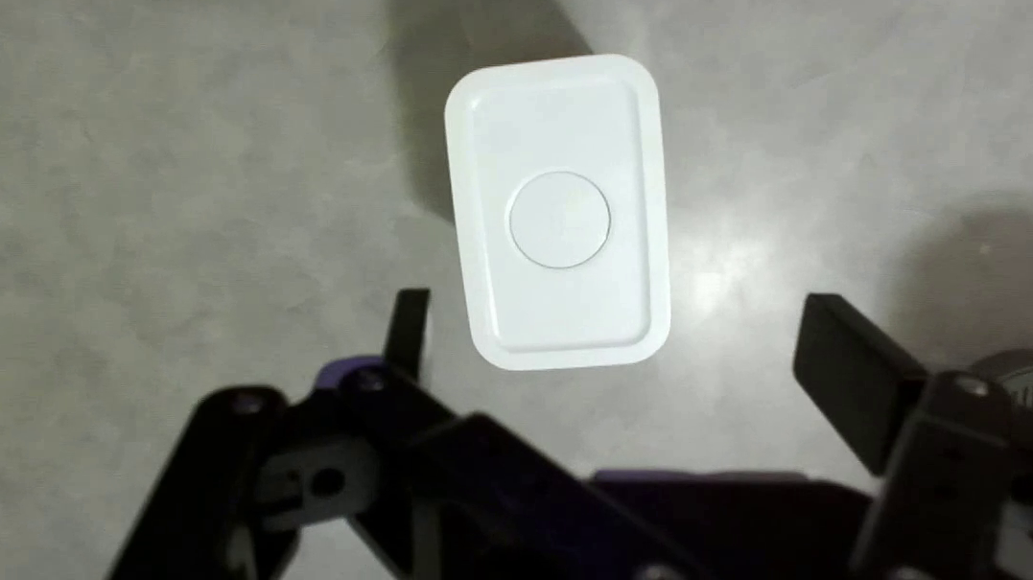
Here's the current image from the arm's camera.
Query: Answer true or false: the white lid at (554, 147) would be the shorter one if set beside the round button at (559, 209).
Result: False.
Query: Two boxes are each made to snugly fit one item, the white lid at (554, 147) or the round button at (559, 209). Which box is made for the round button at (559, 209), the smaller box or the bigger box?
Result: The smaller box.
